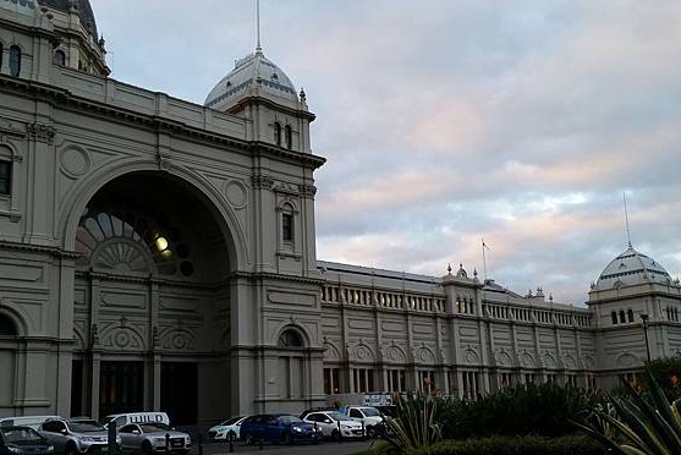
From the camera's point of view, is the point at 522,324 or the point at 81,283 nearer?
the point at 81,283

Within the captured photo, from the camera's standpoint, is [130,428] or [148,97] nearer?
[130,428]

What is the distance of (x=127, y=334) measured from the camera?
43.9 meters

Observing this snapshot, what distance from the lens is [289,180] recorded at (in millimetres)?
49116

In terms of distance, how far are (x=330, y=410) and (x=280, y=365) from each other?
13.6 feet

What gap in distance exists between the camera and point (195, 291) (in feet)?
156

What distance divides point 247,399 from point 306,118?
1860 cm

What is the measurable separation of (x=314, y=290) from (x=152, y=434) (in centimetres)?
1818

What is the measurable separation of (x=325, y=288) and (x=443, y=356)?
13.8 meters

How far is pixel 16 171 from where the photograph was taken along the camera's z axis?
36.4 metres

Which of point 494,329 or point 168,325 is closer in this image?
point 168,325

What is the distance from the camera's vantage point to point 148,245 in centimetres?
4693

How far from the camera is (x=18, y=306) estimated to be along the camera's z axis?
34.9m

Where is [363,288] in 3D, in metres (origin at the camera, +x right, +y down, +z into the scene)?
(1.79, 4.68, 60.71)

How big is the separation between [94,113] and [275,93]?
13.3 m

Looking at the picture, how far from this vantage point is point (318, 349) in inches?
1864

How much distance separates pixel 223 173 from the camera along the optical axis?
4584 cm

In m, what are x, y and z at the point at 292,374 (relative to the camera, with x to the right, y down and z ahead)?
(-2.80, 8.64, 45.99)

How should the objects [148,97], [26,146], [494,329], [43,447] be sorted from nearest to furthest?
[43,447] → [26,146] → [148,97] → [494,329]

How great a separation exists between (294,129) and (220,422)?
741 inches

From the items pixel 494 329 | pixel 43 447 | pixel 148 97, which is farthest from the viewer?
pixel 494 329

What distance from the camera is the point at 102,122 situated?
41.0 m

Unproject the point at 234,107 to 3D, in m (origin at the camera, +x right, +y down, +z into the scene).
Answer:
(-6.74, -7.63, 49.77)
